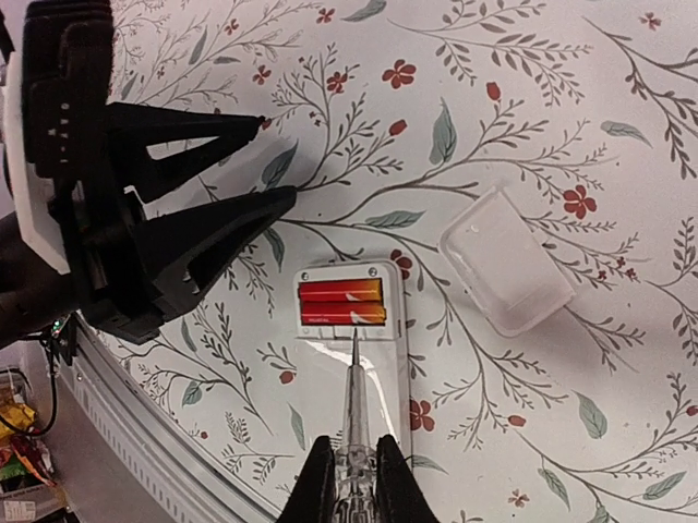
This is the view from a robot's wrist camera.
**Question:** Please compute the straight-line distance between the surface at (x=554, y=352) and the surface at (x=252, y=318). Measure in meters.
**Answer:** Around 0.163 meters.

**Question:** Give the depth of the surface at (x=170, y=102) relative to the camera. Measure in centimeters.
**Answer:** About 25.5 centimeters.

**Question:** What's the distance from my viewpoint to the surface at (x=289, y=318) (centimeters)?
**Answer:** Roughly 20.1 centimeters from the viewpoint.

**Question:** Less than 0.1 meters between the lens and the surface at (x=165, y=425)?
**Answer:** no

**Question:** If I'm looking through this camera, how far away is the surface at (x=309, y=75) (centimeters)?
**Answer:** 19.4 centimeters.

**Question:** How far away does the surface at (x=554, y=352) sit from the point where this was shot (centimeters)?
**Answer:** 13.9 centimeters, roughly.

